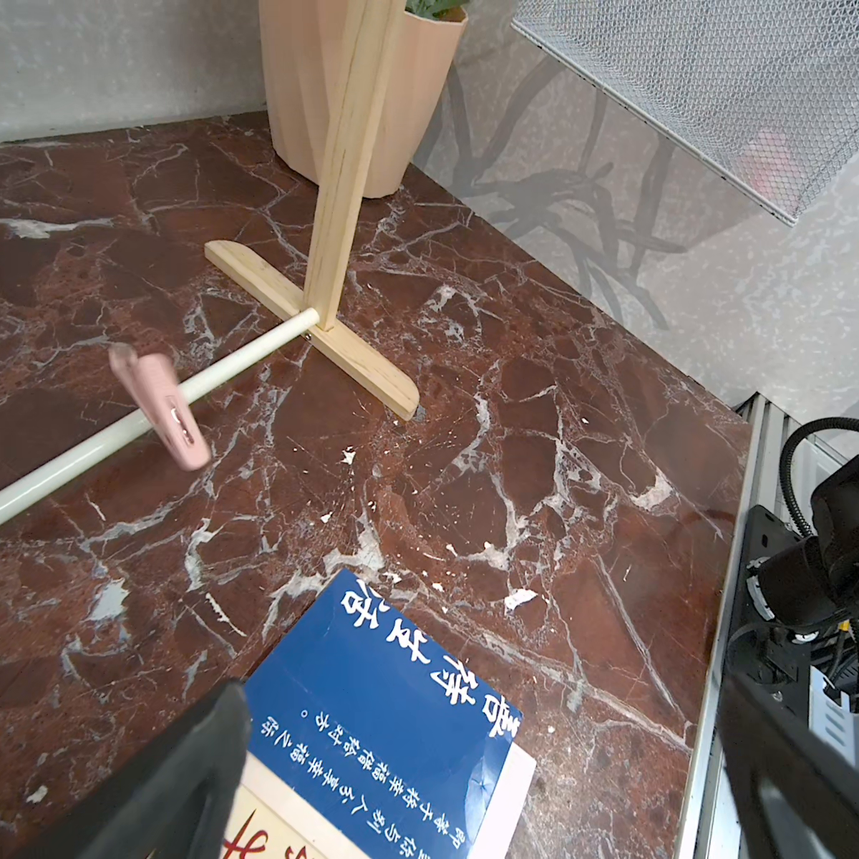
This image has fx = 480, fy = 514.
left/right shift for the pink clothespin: Left: 7.3 inches
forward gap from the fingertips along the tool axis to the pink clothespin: 7.2 inches
